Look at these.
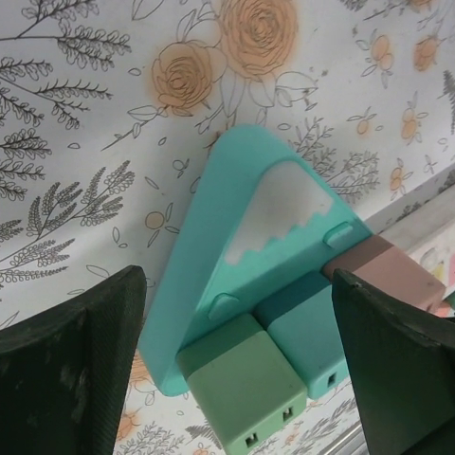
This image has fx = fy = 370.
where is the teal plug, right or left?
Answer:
Right
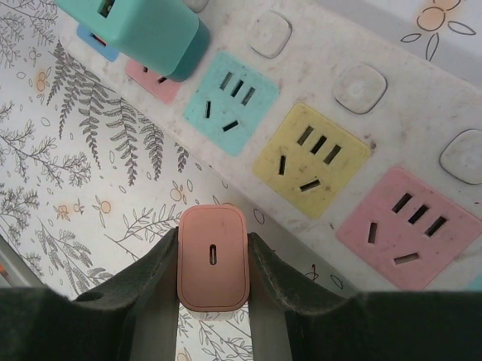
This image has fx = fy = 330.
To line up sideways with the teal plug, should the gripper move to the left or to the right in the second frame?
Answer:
Left
